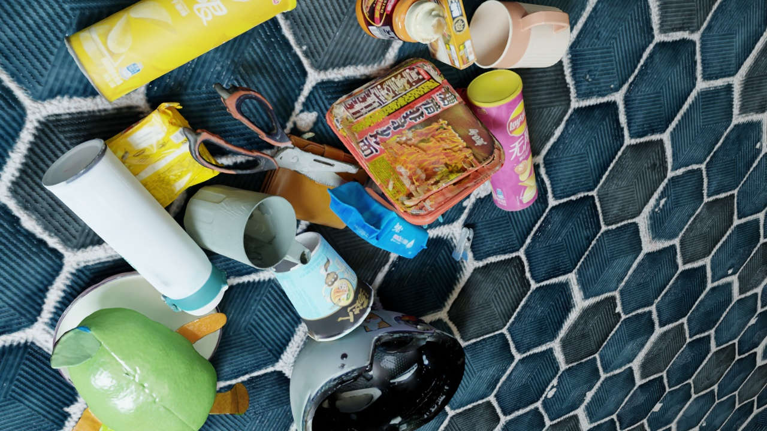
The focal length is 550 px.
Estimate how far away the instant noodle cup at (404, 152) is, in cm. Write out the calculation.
Edges: (369, 82), (459, 201)
Physical span across the view ~ 18.7 cm
Apparent span = sqrt((459 - 369)**2 + (201 - 82)**2) = 149 px
Depth = focal length * physical span / apparent span = 550 * 18.7 / 149 = 69.0 cm
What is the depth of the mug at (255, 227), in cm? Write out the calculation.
Edges: (184, 225), (308, 249)
Physical span across the view ~ 15.0 cm
Apparent span = sqrt((308 - 184)**2 + (249 - 225)**2) = 126 px
Depth = focal length * physical span / apparent span = 550 * 15.0 / 126 = 65.5 cm
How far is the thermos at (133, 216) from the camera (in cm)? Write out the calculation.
Edges: (63, 153), (216, 306)
Physical span across the view ~ 23.1 cm
Apparent span = sqrt((216 - 63)**2 + (306 - 153)**2) = 216 px
Depth = focal length * physical span / apparent span = 550 * 23.1 / 216 = 58.8 cm
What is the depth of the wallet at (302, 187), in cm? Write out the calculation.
Edges: (261, 187), (345, 225)
Physical span across the view ~ 12.0 cm
Apparent span = sqrt((345 - 261)**2 + (225 - 187)**2) = 92 px
Depth = focal length * physical span / apparent span = 550 * 12.0 / 92 = 71.7 cm
